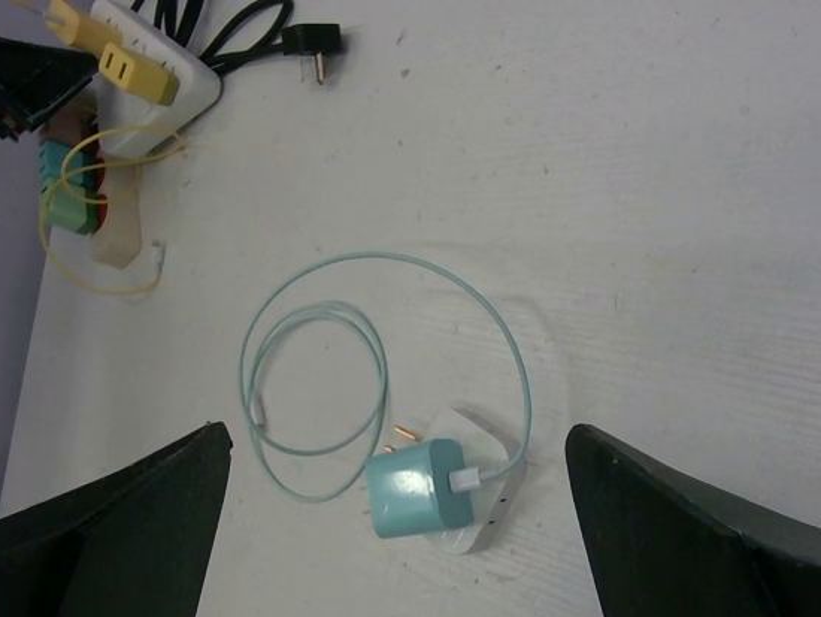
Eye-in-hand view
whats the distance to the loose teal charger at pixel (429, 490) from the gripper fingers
About 0.124 metres straight-line.
